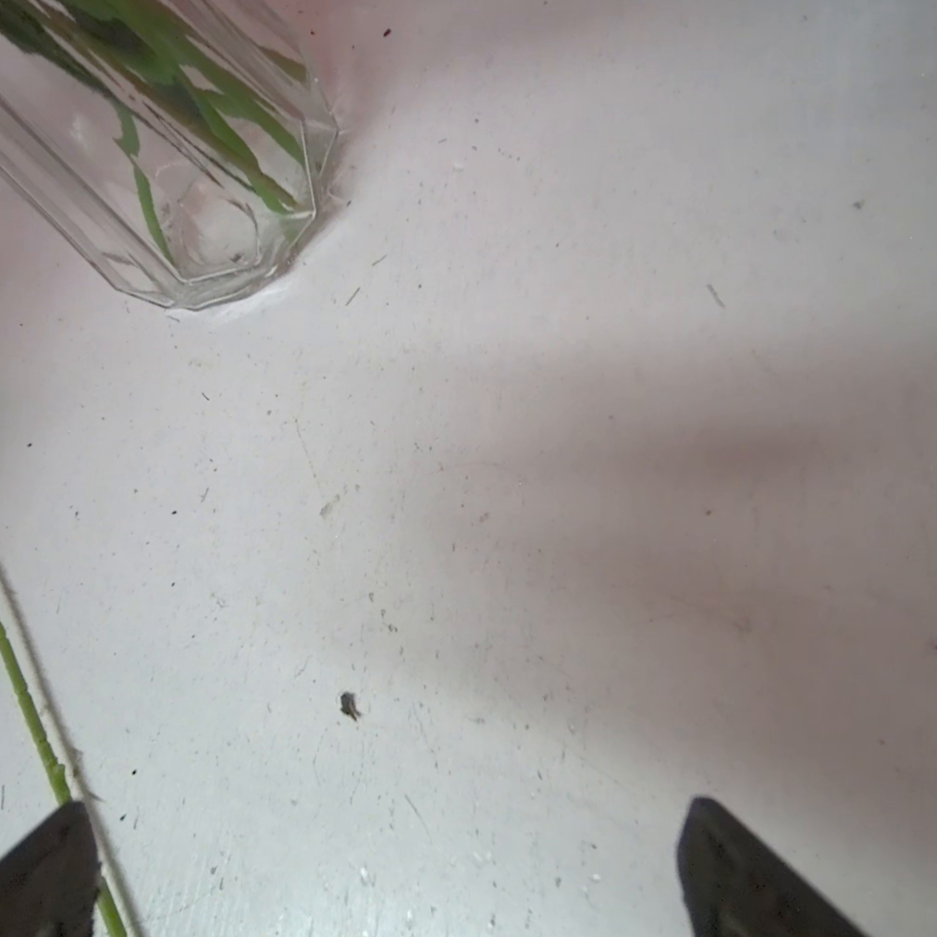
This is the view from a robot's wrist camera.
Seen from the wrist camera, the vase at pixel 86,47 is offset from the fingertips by 9cm left.
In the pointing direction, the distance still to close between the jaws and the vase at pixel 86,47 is 15cm.
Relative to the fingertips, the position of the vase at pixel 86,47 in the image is higher.
